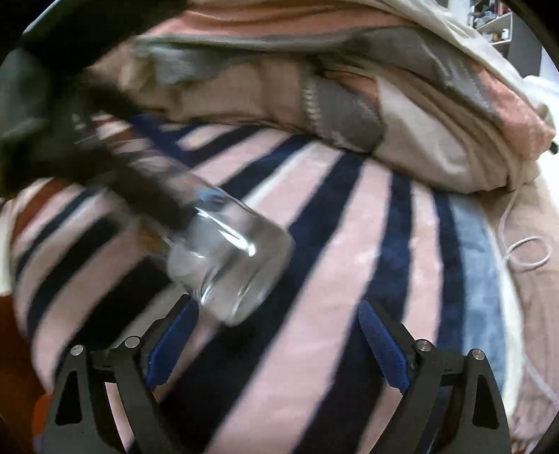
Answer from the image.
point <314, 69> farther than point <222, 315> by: 0.153 metres
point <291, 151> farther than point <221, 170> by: 0.041 metres
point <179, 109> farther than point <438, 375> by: 0.192 metres
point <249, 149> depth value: 0.225 metres
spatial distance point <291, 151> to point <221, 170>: 0.084 metres
